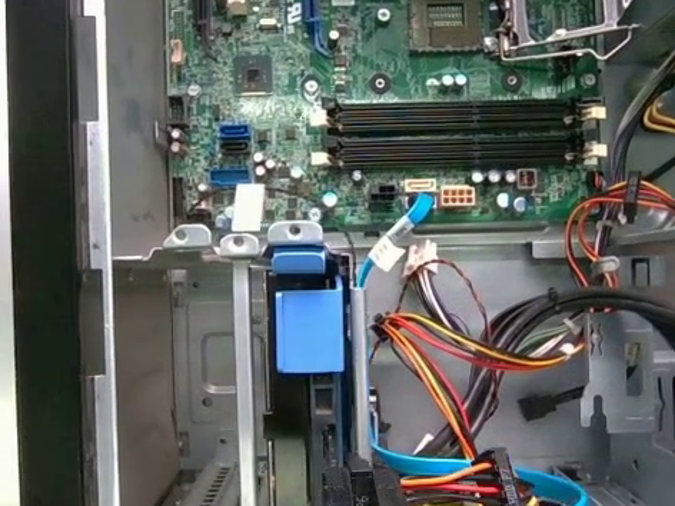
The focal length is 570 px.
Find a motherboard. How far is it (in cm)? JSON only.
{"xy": [339, 80], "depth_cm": 32.2}
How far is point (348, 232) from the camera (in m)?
0.326
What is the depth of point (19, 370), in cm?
16.4
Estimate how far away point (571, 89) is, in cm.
32.2
